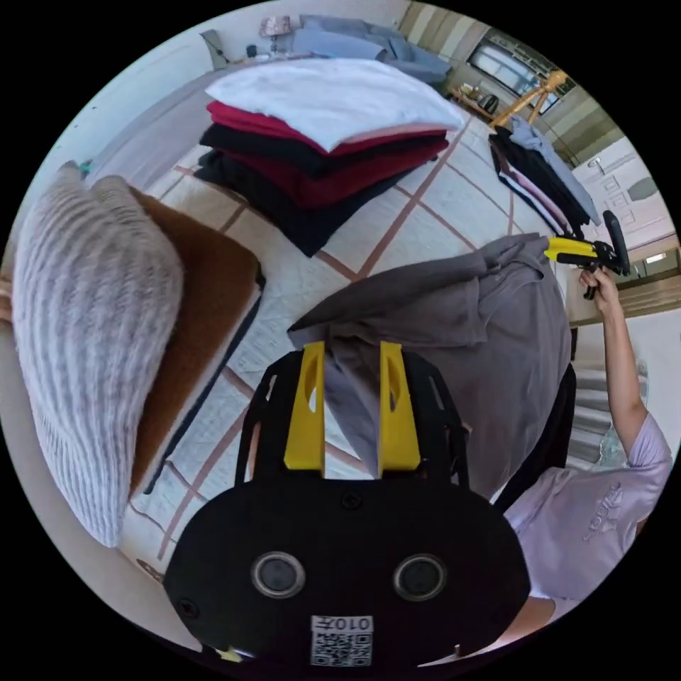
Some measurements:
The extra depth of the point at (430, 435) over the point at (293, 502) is 2 cm.
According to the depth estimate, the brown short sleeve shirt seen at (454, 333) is 25 cm from the camera.
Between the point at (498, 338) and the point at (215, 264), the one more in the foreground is the point at (215, 264).
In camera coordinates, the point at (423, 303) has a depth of 24 cm.
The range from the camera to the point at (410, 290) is 25 cm.
